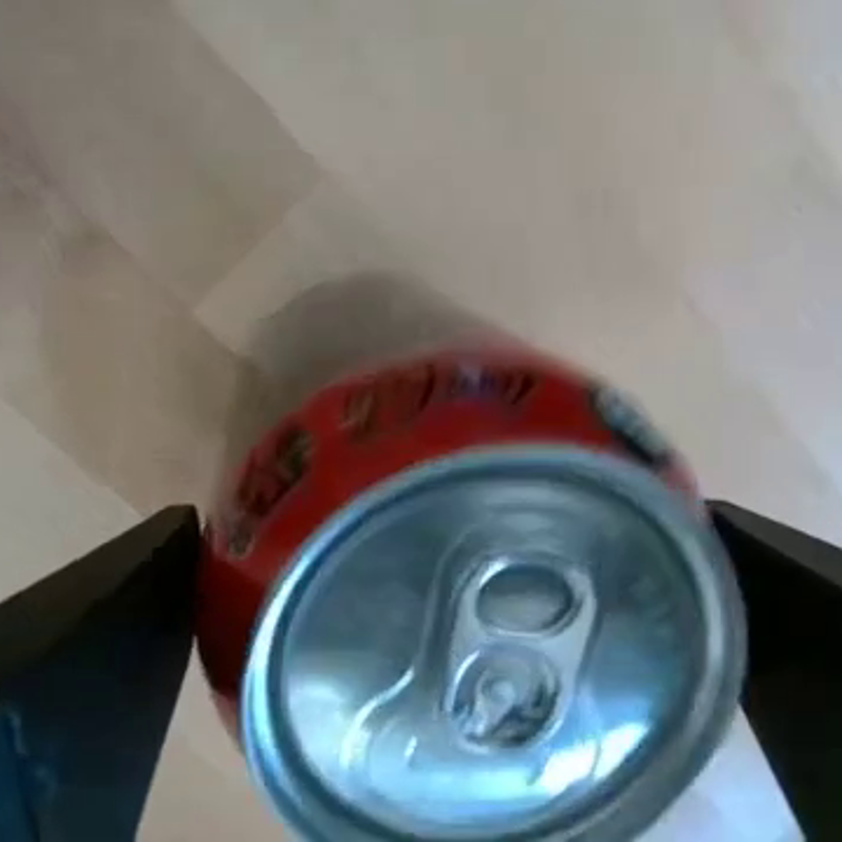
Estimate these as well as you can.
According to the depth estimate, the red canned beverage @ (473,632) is 8.7 centimeters from the camera.
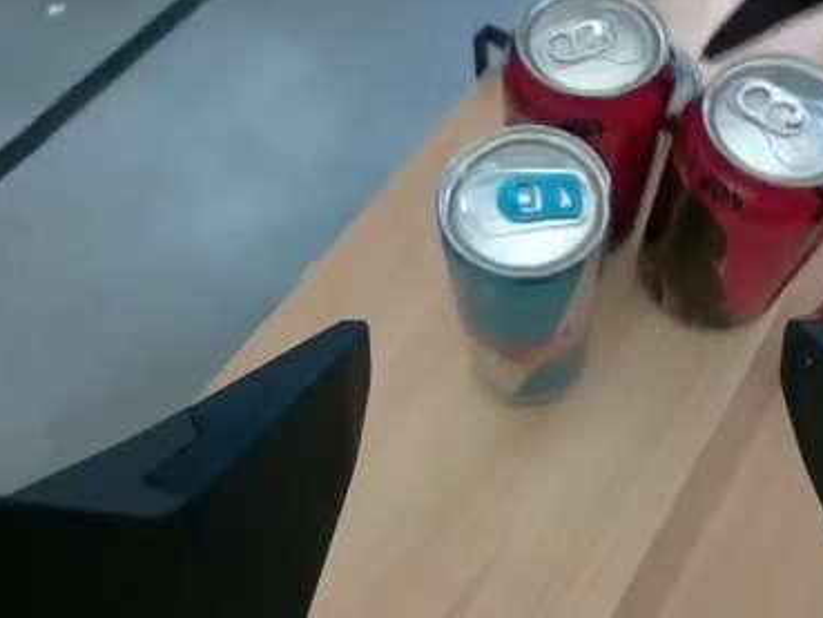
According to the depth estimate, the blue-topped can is 20.3 centimeters from the camera.
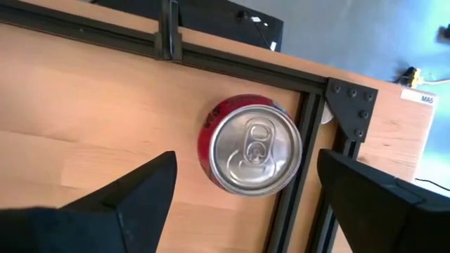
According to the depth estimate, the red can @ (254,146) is 13.0 centimeters from the camera.
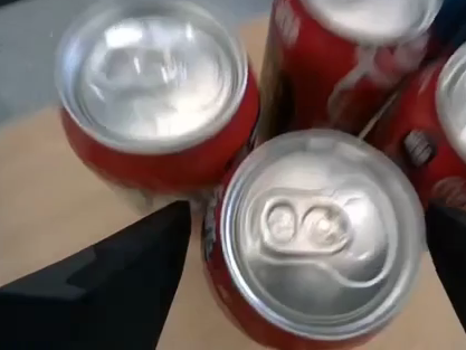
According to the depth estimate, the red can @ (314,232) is 9.1 centimeters from the camera.
